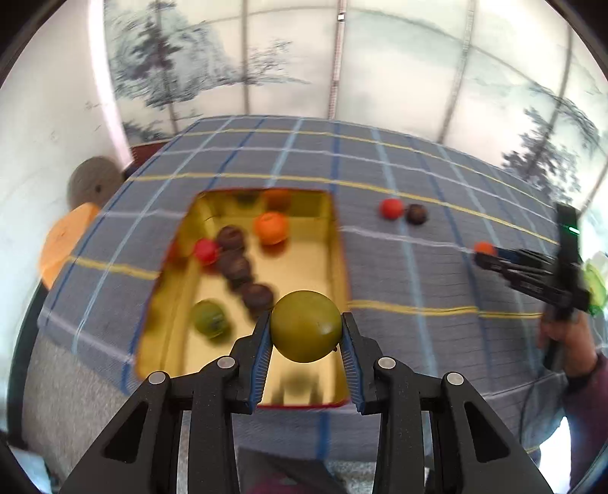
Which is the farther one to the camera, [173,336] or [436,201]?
[436,201]

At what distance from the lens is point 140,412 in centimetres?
4.6

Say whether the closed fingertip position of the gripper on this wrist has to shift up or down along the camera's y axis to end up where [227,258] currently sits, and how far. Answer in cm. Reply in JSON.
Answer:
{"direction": "up", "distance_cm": 3.4}

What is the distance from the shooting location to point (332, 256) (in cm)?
26.4

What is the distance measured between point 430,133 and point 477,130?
23.1 cm

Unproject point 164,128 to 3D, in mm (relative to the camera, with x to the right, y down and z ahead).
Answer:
(-889, -814, 1117)

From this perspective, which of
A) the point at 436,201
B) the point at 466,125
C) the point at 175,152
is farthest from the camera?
the point at 466,125

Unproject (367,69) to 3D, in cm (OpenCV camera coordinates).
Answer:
(24.0, -72.0, 65.7)

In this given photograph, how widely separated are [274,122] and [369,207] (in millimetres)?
405

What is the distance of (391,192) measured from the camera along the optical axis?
0.37m

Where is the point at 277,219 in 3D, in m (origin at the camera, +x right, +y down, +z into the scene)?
(-0.032, -0.045, 0.272)

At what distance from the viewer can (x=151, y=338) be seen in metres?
0.17

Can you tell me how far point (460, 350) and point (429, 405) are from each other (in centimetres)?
20.4

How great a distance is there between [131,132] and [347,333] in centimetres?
183.4

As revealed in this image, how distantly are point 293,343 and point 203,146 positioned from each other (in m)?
0.52

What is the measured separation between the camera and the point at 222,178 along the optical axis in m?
0.38

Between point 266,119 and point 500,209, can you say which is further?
point 266,119

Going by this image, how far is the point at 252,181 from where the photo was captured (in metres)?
0.37

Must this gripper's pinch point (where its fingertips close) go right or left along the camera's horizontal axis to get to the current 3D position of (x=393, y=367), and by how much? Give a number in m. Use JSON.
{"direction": "right", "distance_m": 0.031}

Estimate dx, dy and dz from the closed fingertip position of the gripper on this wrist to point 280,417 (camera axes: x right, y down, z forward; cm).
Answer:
(-2.1, 10.5, 3.9)

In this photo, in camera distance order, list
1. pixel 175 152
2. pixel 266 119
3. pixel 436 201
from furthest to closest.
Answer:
pixel 266 119, pixel 175 152, pixel 436 201

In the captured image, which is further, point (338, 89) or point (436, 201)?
point (338, 89)

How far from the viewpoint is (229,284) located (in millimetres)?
251

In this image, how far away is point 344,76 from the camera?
2.303ft

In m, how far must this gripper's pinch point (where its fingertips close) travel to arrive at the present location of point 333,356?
0.10

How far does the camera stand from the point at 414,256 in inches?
11.38

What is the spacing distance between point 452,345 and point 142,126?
1803 mm
